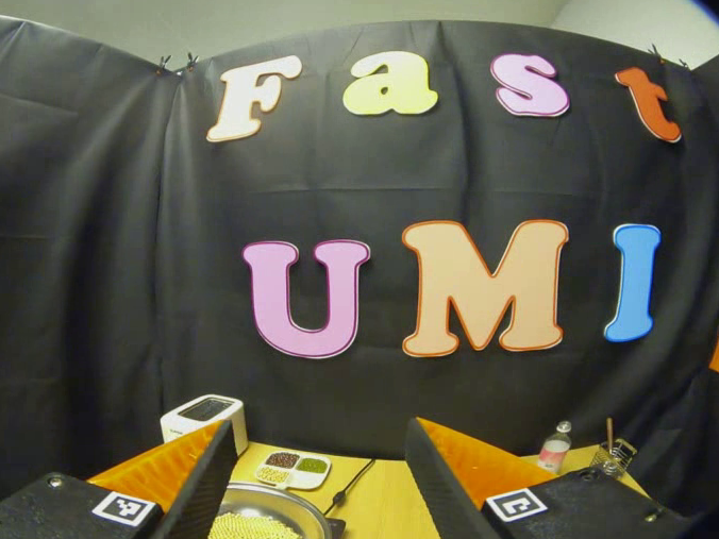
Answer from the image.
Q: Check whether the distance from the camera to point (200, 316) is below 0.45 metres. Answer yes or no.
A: no
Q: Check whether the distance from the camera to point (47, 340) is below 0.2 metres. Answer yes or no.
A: no
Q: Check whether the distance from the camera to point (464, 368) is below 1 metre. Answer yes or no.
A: yes
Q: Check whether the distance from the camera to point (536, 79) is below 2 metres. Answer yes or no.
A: yes
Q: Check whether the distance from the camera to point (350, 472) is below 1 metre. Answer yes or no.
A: yes
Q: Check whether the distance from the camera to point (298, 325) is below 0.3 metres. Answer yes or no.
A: no
